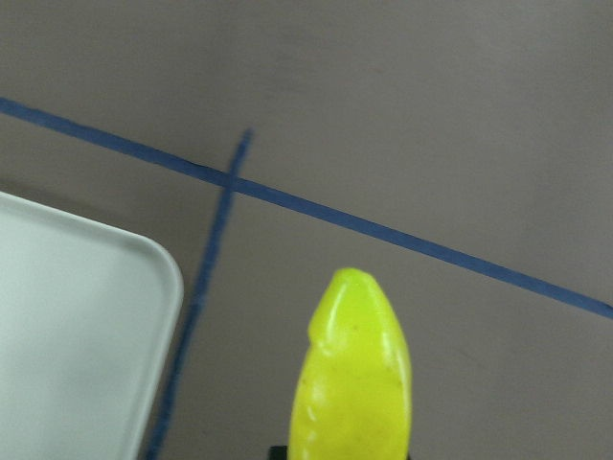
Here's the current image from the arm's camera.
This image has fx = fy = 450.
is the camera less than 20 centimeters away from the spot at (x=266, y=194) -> no
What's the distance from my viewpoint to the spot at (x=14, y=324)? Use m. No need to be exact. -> 0.28 meters
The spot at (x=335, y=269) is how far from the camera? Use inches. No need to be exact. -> 12 inches
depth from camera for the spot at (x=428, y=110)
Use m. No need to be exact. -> 0.32 meters
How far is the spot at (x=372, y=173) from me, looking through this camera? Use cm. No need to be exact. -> 32 centimeters
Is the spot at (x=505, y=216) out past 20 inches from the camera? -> no
